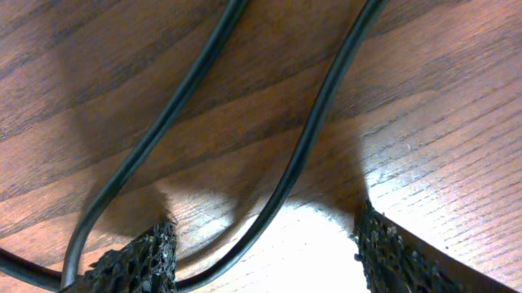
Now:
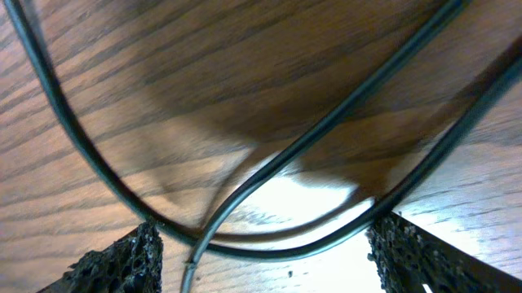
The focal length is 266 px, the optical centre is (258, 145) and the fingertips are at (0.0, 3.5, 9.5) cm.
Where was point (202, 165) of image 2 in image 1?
[51, 191]
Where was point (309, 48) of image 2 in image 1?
[124, 50]
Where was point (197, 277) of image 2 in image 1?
out of view
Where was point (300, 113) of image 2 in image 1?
[135, 120]
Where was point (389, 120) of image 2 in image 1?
[224, 112]
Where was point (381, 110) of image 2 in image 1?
[214, 103]
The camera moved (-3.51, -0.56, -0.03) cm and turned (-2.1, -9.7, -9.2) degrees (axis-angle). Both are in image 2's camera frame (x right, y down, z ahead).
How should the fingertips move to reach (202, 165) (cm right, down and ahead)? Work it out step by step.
Match in image 1: (51, 191)
Lens distortion: small
Without the rotation = (51, 191) rotated by (2.1, 9.7, 9.2) degrees = (113, 150)
Parallax in x = 113 - 202 = -89 px
Pixels from centre = 113 - 258 = -145 px
Depth = (focal length * move right - pixels from centre * move ahead) / parallax = (266 * (-3.51) - (-145) * (-0.03)) / (-89) = (-933.66 - 4.35) / (-89) = -938.01 / (-89) = 10.5 cm
Right of the camera = (x - centre x) * depth / focal length = (202 - 258) * 10.5 / 266 = -2.2 cm
Down from the camera = (y - centre y) * depth / focal length = (165 - 145) * 10.5 / 266 = 0.8 cm
From the fingertips = (right, down, depth) - fingertips = (-2.2, 0.8, 10.5) - (0.0, 3.5, 9.5) = (-2.2, -2.7, 1.0) cm
If I closed now, would that point be between the fingertips? no
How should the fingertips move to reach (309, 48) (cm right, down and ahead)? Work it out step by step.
Match in image 1: (124, 50)
Lens distortion: small
Without the rotation = (124, 50) rotated by (2.1, 9.7, 9.2) degrees = (191, 29)
Parallax in x = 191 - 309 = -118 px
Pixels from centre = 191 - 258 = -67 px
Depth = (focal length * move right - pixels from centre * move ahead) / parallax = (266 * (-3.51) - (-67) * (-0.03)) / (-118) = (-933.66 - 2.01) / (-118) = -935.67 / (-118) = 7.9 cm
Right of the camera = (x - centre x) * depth / focal length = (309 - 258) * 7.9 / 266 = 1.5 cm
Down from the camera = (y - centre y) * depth / focal length = (48 - 145) * 7.9 / 266 = -2.9 cm
From the fingertips = (right, down, depth) - fingertips = (1.5, -2.9, 7.9) - (0.0, 3.5, 9.5) = (1.5, -6.4, -1.6) cm
If I closed now, would that point be between the fingertips? no
